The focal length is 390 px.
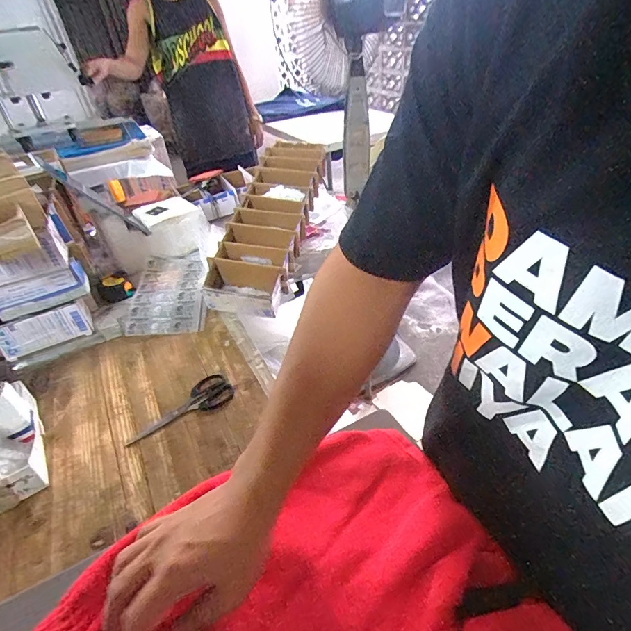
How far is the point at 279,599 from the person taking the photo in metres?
0.327

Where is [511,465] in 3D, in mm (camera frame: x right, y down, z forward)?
(152, 116, 304)

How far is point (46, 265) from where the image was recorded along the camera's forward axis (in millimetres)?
706

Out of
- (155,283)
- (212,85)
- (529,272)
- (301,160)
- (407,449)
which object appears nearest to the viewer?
(529,272)

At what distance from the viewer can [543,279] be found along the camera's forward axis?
0.676 feet

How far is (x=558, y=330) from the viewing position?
0.213 metres

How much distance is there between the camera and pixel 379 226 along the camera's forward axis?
306mm

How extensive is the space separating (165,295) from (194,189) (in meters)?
0.468

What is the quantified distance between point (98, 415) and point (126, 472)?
14.1 centimetres

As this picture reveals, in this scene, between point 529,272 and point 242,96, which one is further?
point 242,96

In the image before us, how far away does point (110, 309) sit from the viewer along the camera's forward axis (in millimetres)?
868

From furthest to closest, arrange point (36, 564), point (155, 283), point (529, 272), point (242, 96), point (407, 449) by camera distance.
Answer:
point (242, 96), point (155, 283), point (36, 564), point (407, 449), point (529, 272)

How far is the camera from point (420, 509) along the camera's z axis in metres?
0.375

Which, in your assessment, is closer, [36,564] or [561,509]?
[561,509]

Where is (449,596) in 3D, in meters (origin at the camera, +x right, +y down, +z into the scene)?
(0.106, 0.223, 0.312)

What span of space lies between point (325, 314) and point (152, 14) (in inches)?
67.38

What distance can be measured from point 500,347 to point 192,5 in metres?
1.999

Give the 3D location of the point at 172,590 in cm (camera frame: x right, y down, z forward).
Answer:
(-10.0, 19.3, 27.6)

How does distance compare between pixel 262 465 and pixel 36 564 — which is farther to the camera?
pixel 36 564

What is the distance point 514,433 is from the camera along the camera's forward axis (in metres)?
0.287

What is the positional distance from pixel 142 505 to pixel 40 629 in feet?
0.820

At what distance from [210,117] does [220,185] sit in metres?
1.267

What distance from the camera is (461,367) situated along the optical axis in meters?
0.305
